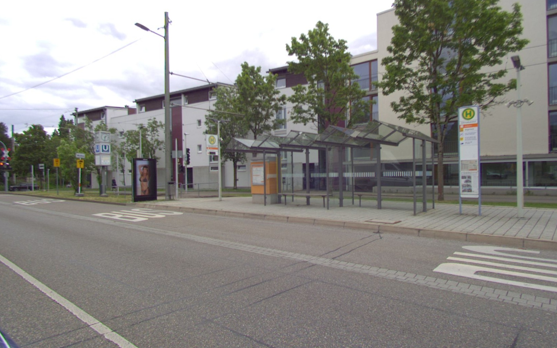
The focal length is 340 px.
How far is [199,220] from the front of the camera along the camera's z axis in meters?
11.8

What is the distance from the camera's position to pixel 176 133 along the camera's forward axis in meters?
39.3

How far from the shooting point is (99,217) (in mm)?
13702

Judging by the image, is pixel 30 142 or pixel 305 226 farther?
pixel 30 142

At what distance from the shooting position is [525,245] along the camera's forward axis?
6650mm

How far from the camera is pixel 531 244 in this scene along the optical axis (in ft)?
21.7

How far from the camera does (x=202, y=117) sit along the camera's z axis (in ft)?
122

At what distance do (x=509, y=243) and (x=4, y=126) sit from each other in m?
80.5

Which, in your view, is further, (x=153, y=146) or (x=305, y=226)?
(x=153, y=146)

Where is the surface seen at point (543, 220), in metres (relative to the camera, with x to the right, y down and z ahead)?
(6.65, 1.13, 8.63)

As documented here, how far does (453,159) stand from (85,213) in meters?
21.2

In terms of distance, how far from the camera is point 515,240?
6.79 meters

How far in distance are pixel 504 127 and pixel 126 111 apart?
150ft

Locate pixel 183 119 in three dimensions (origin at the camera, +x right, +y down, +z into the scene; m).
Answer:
(-10.82, -5.98, 38.58)

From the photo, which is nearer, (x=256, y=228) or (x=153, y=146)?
(x=256, y=228)

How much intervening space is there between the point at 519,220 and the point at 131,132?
119ft

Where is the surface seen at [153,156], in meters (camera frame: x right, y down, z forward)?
(-14.06, -1.90, 38.23)

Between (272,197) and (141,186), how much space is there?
27.8 feet

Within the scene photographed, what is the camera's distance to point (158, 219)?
12.3m

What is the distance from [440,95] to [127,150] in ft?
105

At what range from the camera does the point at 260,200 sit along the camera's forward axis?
14.7 m

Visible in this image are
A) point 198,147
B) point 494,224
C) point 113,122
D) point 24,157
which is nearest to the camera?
point 494,224

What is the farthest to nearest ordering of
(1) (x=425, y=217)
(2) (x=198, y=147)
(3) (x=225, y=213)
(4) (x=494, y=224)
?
(2) (x=198, y=147), (3) (x=225, y=213), (1) (x=425, y=217), (4) (x=494, y=224)
